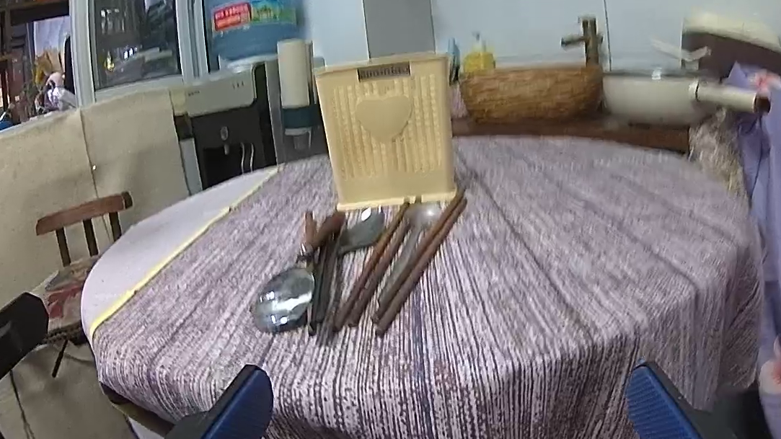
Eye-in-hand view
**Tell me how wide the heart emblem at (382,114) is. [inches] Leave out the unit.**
2.1

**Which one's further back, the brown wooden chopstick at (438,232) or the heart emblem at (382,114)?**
heart emblem

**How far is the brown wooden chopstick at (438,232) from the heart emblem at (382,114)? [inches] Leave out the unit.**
5.9

